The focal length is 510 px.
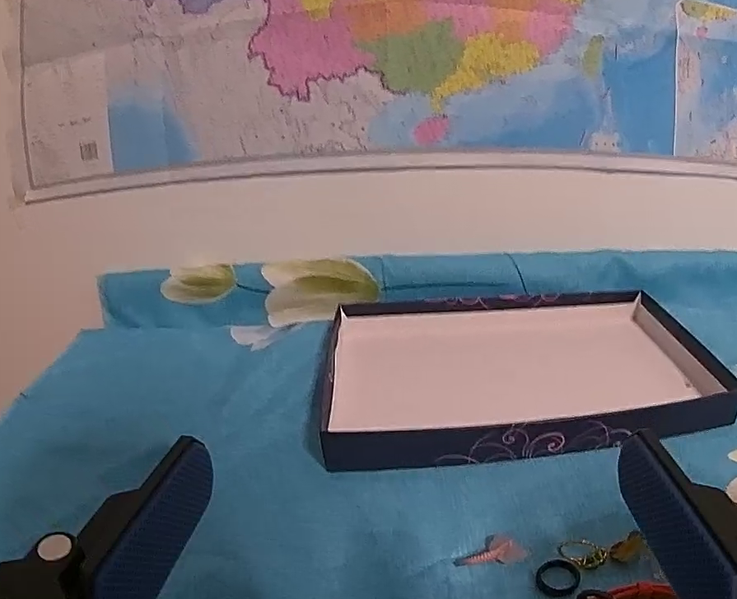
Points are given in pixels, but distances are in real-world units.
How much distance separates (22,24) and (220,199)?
1.194 ft

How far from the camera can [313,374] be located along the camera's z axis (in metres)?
0.406

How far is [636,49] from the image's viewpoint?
1.439 ft

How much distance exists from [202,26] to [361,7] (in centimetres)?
16.8

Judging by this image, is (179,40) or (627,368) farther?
(179,40)

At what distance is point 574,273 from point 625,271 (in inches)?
2.51

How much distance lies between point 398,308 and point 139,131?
1.130ft

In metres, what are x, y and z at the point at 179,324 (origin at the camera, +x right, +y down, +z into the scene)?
(-0.212, 0.028, 0.541)

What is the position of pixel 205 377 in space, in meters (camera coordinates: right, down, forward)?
(-0.137, 0.065, 0.407)

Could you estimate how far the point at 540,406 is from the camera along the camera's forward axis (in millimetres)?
348

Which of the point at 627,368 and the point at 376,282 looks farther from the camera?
the point at 376,282

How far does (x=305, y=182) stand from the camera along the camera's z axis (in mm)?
516

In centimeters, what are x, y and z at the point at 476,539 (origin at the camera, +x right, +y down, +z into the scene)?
(5.5, 12.8, 24.4)

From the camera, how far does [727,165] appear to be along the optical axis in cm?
47.9

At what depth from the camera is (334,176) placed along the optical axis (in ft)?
1.684

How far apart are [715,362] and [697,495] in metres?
0.326

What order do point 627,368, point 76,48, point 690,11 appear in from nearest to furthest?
point 627,368, point 690,11, point 76,48

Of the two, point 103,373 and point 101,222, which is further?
point 101,222

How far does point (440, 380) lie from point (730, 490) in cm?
22.9

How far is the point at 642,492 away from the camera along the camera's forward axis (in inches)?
3.56

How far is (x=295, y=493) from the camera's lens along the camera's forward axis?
0.935ft

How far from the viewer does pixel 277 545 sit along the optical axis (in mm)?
247

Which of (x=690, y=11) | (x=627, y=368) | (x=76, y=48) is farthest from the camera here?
(x=76, y=48)
